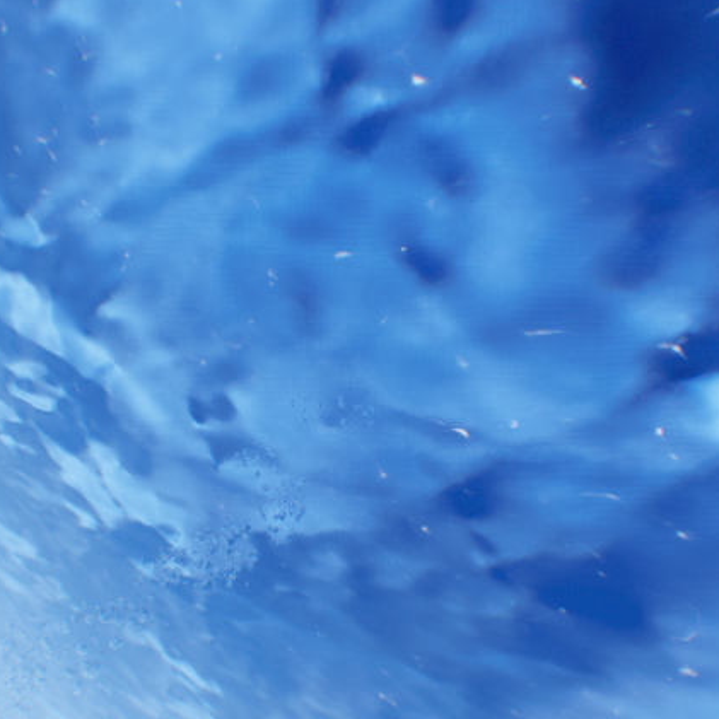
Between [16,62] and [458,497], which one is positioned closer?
[458,497]

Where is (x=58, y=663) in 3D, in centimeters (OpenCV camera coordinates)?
(-1427, 1441, 2299)

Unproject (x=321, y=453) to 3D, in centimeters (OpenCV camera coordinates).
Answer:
(-70, 171, 960)

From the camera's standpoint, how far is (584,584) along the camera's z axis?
26.3 feet

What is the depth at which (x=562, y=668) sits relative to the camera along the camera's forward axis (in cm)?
876

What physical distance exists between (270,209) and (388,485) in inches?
187

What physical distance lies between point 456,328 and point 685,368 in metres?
2.60

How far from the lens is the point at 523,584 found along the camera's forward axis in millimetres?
8534

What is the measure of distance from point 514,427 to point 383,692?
759cm

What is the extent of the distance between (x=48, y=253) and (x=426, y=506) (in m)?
9.25

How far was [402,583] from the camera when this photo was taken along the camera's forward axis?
387 inches

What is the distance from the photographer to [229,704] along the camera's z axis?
15.5 metres

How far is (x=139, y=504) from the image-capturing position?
13.5 metres

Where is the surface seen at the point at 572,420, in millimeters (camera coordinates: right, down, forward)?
(2693, 837, 7256)

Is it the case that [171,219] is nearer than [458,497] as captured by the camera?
No

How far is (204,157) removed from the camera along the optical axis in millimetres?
8531

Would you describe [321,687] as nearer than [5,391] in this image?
Yes

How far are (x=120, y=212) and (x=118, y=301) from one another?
5.96ft

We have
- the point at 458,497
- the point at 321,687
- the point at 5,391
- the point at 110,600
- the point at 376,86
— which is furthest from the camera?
the point at 110,600

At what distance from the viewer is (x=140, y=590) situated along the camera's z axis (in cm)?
1543

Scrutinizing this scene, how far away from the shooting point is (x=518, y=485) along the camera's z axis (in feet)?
26.1

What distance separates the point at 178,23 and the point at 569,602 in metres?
10.0

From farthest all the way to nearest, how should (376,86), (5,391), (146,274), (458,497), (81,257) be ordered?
(5,391)
(81,257)
(146,274)
(458,497)
(376,86)
